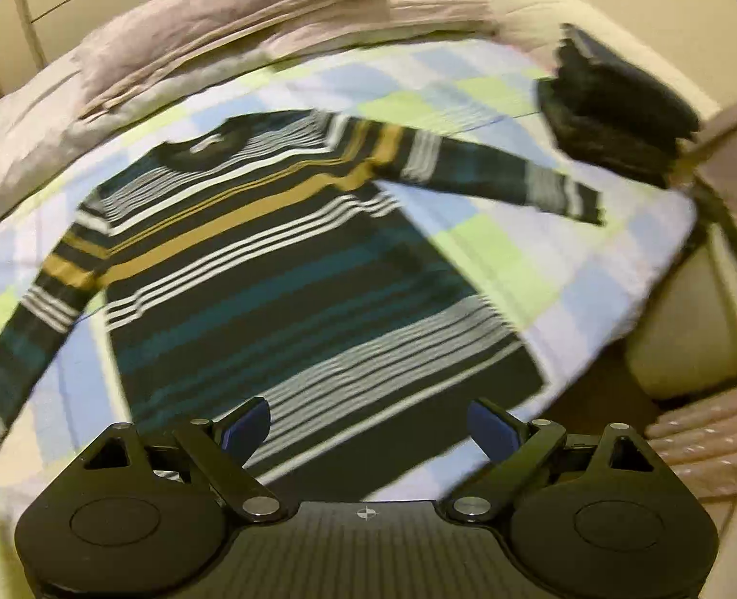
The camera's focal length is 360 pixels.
Seen from the camera, which is farther off, the spot at pixel (417, 362) or the spot at pixel (357, 90)?
The spot at pixel (357, 90)
What's the length of the vector from the spot at pixel (417, 362) to the spot at pixel (360, 307), in meters?
Approx. 0.090 meters
For this photo, is the spot at pixel (360, 307) or the spot at pixel (391, 97) closer to the camera?
The spot at pixel (360, 307)
